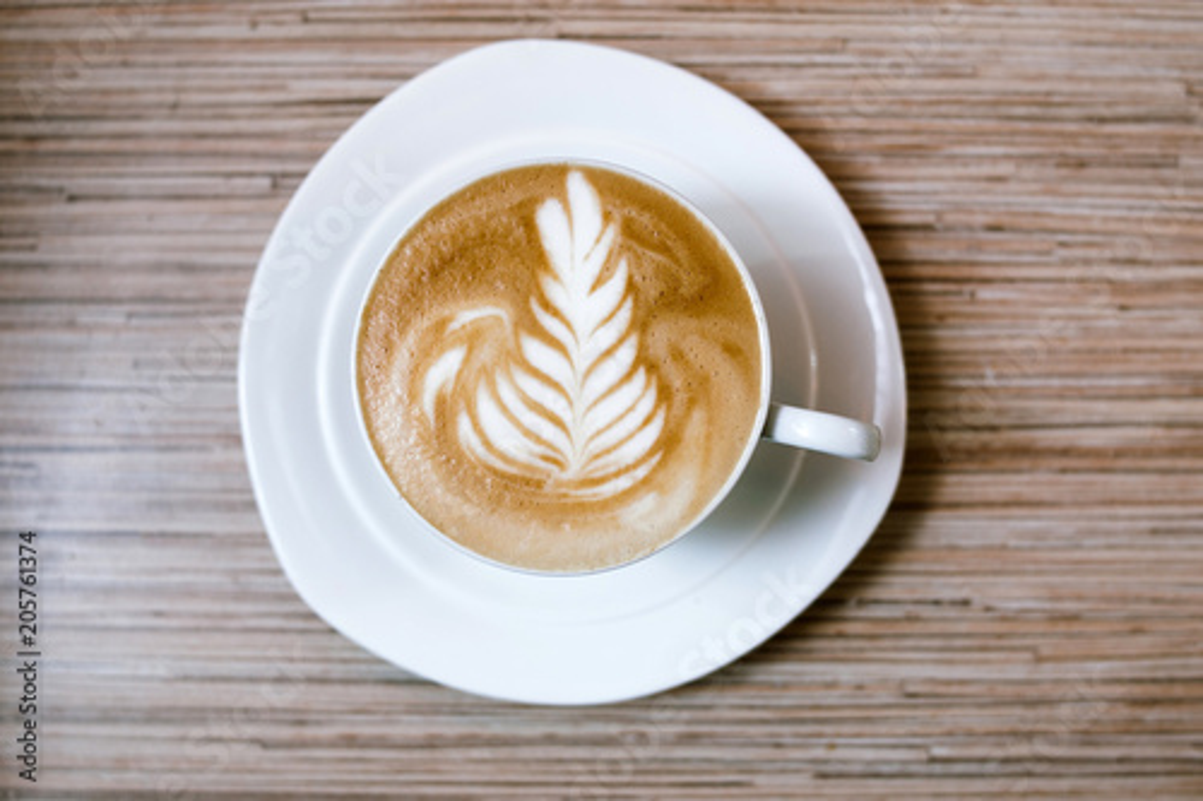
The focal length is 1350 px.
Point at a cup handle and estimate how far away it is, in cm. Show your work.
Location: (821, 431)
Endpoints: (766, 419), (879, 446)
Apparent size = sqrt((879 - 766)**2 + (446 - 419)**2) = 116 px
True size ~ 2.7 cm
Distance = focal length * true size / apparent size = 1350 * 2.7 / 116 = 31.4 cm
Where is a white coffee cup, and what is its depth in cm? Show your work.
Location: (766, 414)
Endpoints: (492, 169), (872, 458)
Apparent size = sqrt((872 - 492)**2 + (458 - 169)**2) = 477 px
True size ~ 10.9 cm
Distance = focal length * true size / apparent size = 1350 * 10.9 / 477 = 30.8 cm
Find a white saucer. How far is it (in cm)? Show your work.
Location: (667, 585)
Endpoints: (446, 681), (691, 75)
Apparent size = sqrt((691 - 446)**2 + (681 - 75)**2) = 654 px
True size ~ 16.8 cm
Distance = focal length * true size / apparent size = 1350 * 16.8 / 654 = 34.7 cm
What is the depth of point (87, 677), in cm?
37.2
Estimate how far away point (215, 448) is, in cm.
37.2
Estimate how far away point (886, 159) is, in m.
0.376
